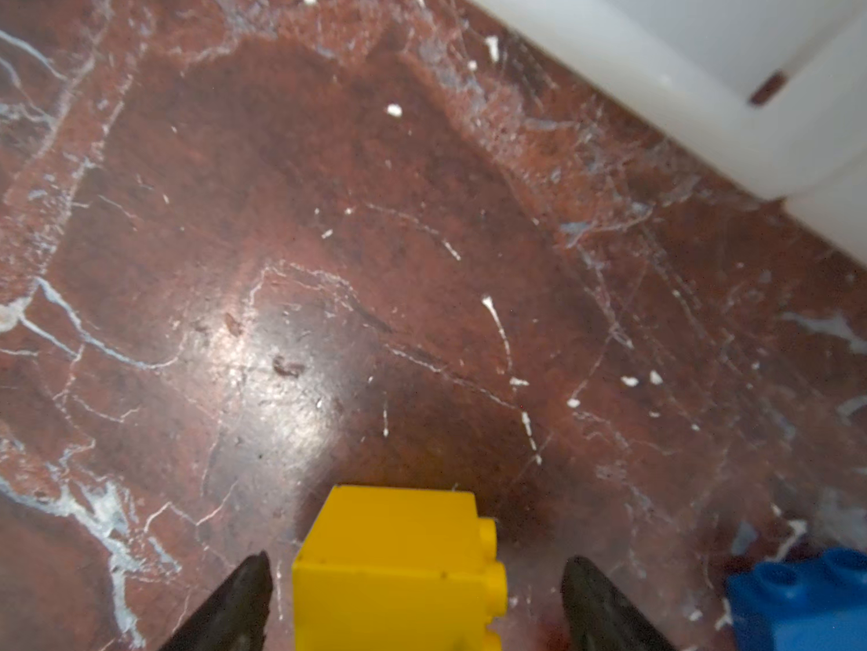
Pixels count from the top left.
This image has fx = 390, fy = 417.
Input: Relative to the blue lego @ <833, 629>, is the gripper positioned on the left or the right in this image?
Output: left
Input: Out of reach or not: with a 0.0093 metres straight-line reach from the fingertips, is the yellow lego @ <400, 575> out of reach? True or false?
Output: true
